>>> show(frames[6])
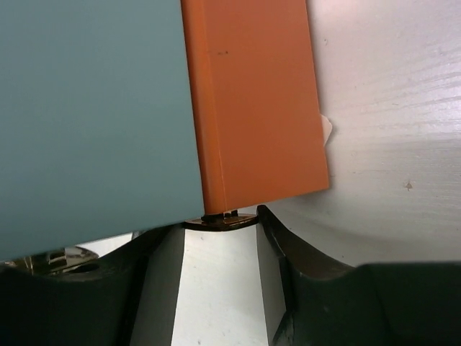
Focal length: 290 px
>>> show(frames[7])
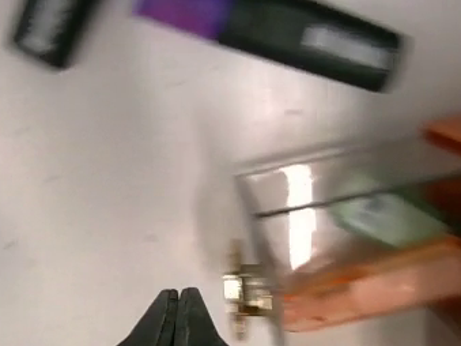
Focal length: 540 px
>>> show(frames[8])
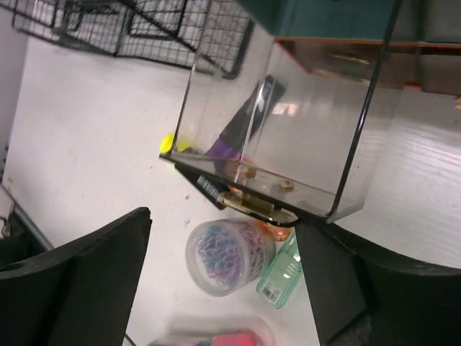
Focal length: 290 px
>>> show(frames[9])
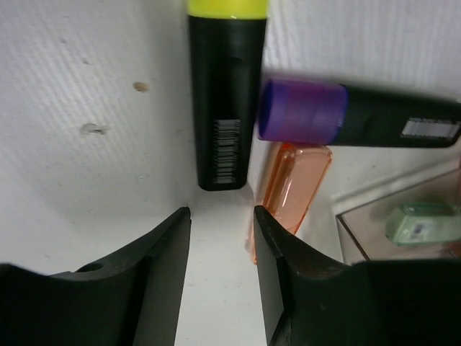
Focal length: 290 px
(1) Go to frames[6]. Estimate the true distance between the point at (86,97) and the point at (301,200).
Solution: 11.6 centimetres
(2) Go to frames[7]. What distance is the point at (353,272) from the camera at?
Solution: 22.2 centimetres
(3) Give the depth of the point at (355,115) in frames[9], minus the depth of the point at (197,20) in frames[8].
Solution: -19.5 centimetres
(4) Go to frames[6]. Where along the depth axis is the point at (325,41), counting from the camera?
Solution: 13.4 centimetres
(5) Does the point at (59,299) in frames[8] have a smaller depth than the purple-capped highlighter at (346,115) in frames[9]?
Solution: yes
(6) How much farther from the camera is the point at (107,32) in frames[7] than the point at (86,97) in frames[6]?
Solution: 15.5 centimetres
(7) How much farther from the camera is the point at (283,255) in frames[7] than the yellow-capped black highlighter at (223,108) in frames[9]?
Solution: 13.7 centimetres
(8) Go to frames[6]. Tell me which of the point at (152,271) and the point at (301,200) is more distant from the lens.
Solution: the point at (301,200)
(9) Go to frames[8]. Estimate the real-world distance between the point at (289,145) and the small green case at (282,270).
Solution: 10.5 centimetres
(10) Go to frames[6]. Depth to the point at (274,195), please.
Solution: 10.3 centimetres
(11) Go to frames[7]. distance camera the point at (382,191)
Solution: 24.1 centimetres
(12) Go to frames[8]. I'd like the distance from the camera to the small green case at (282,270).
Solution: 23.4 centimetres
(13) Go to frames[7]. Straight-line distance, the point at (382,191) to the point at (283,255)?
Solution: 5.2 centimetres
